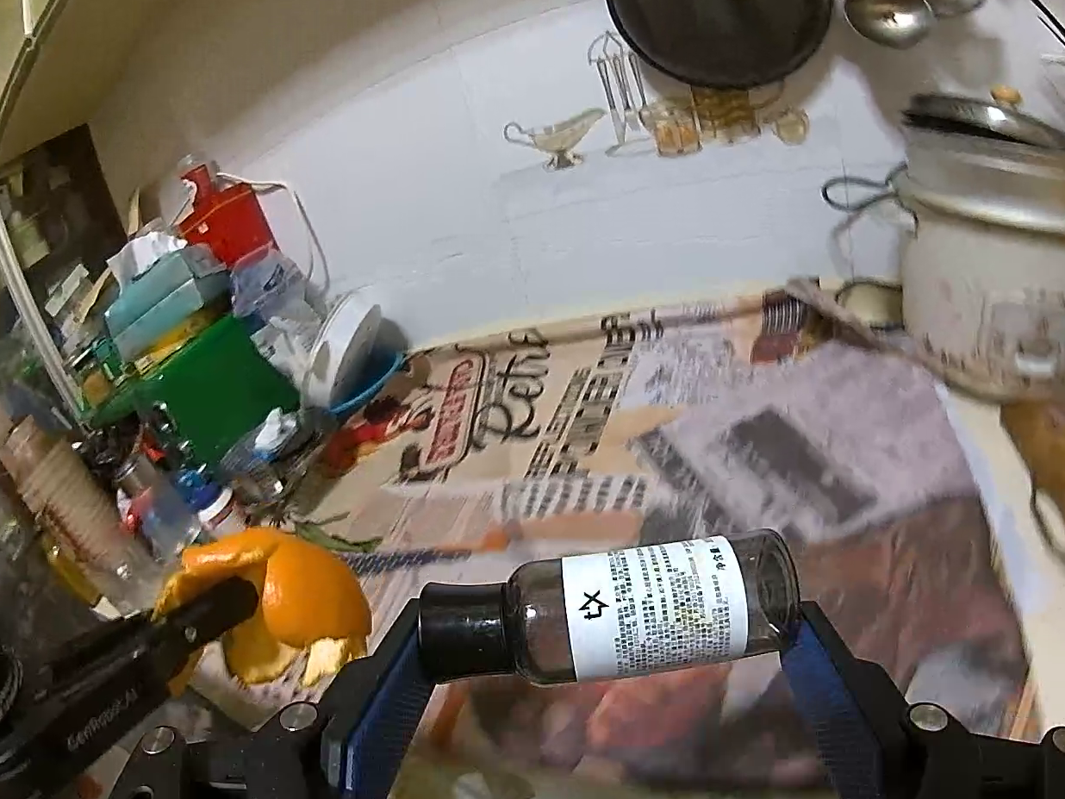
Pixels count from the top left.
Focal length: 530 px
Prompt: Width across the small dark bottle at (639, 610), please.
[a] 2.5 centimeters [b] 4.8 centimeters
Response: [a]

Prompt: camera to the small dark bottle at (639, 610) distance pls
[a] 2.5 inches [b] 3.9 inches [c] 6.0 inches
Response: [b]

